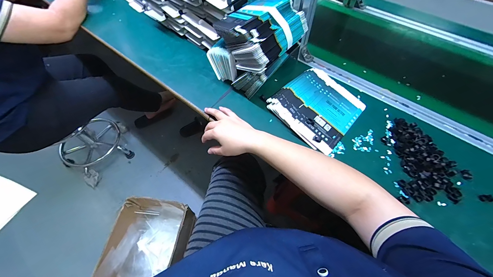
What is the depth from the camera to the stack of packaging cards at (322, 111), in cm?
49.9
